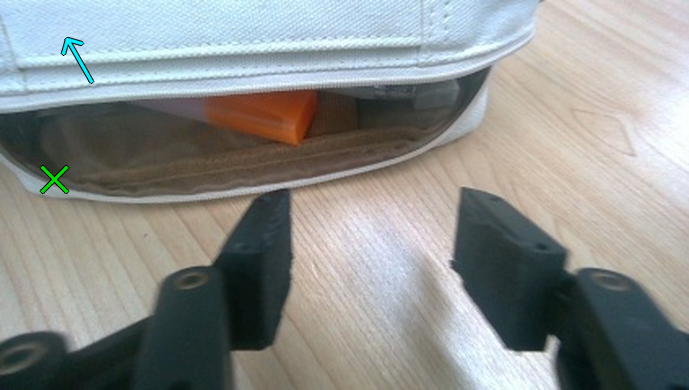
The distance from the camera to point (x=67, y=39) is 10.0cm.
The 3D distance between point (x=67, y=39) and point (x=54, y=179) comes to 6.6cm.
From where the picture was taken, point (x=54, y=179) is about 14.0cm away.
